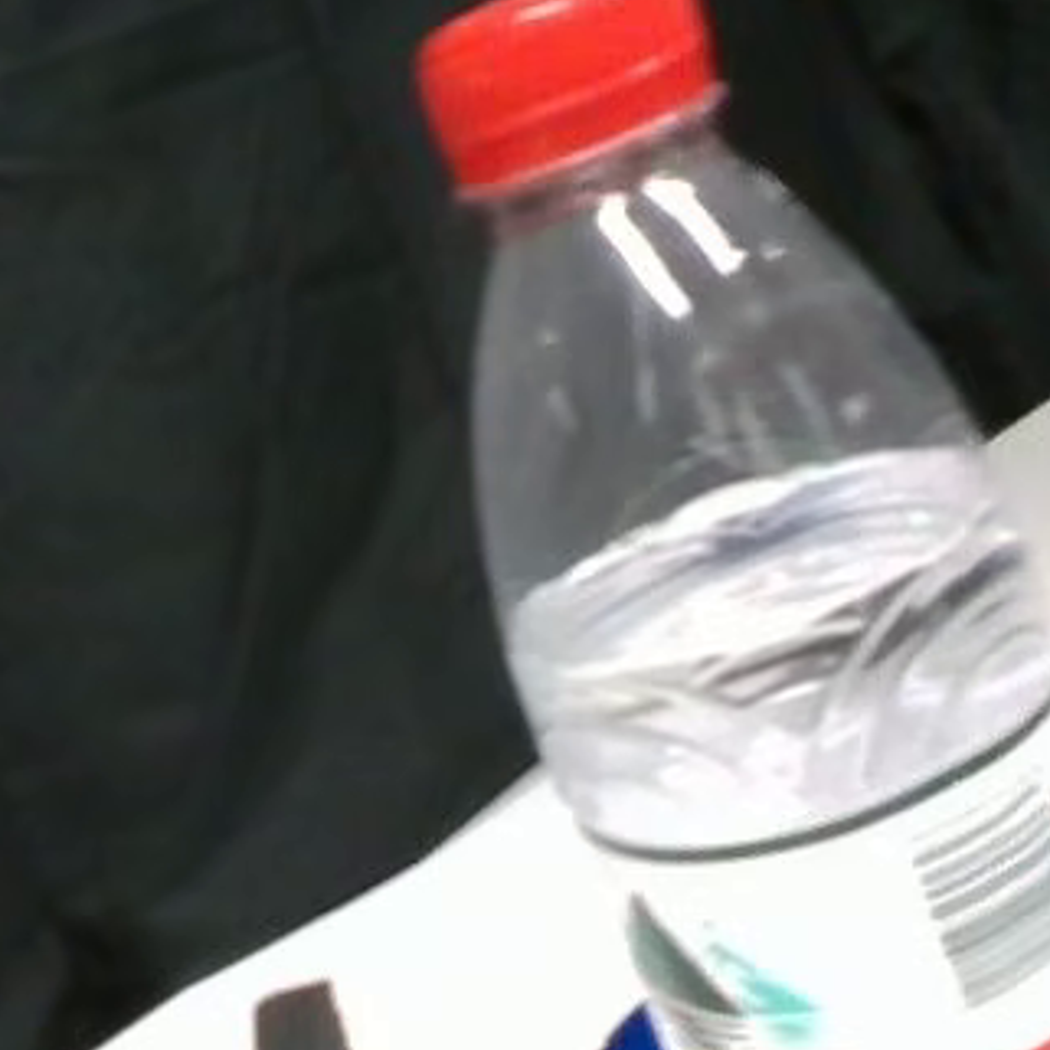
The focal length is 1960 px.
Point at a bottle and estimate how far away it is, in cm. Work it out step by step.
Location: (789, 672)
Edges: (501, 625), (989, 478)
Apparent size = √((989 − 501)² + (625 − 478)²) = 510 px
Physical size ≈ 6.1 cm
Distance from the camera = focal length × physical size ÷ apparent size = 1960 × 6.1 ÷ 510 = 23.4 cm
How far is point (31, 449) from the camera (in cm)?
54.4
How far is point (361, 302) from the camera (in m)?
0.582
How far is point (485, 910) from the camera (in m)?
0.553
